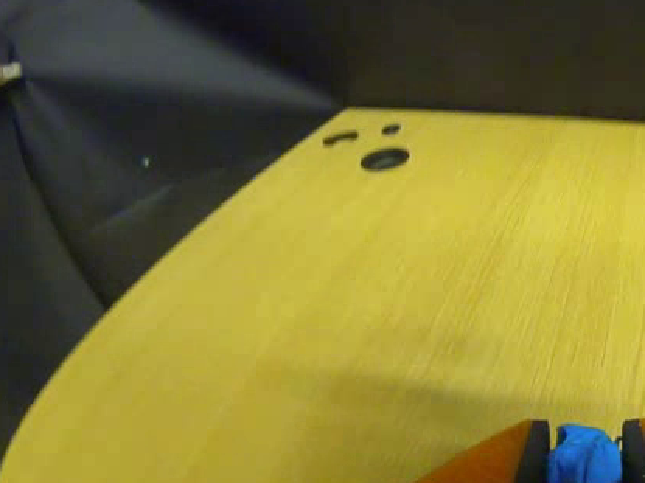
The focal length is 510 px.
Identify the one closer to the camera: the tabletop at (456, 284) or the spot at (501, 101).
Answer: tabletop at (456, 284)
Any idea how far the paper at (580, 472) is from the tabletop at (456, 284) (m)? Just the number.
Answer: 0.237
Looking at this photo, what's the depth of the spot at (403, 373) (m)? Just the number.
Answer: 0.293
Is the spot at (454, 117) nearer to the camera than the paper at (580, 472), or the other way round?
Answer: paper at (580, 472)
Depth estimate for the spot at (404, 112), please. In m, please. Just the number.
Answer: 0.606
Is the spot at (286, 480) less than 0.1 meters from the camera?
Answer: No
